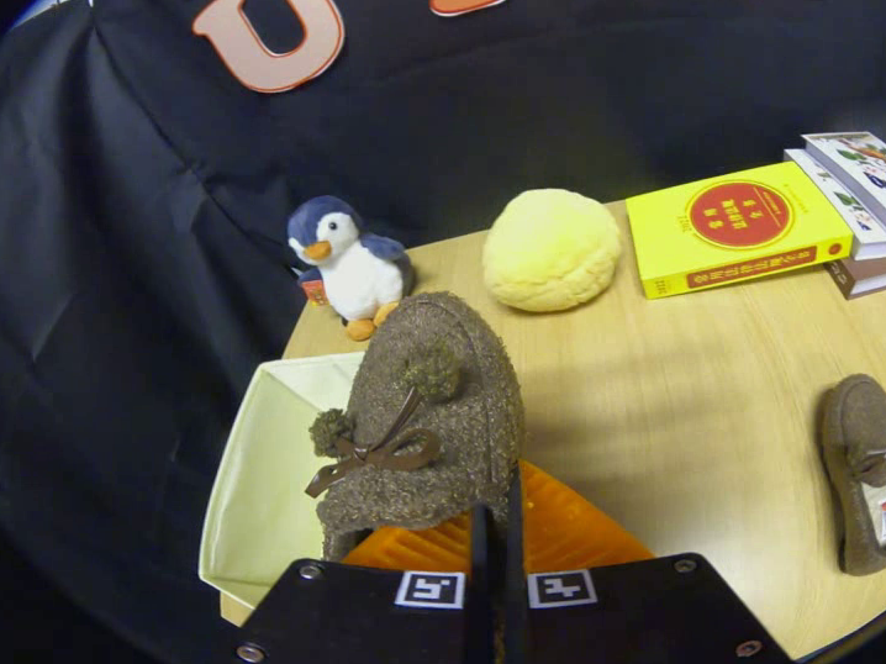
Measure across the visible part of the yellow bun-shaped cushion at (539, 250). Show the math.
Physical size ≈ 15.7 cm
Edge pixels: (483, 250), (618, 250)
Apparent size = 618 − 483 = 135 px
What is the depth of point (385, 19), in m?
0.453
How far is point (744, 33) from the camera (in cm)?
38.7
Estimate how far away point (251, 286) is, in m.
0.872
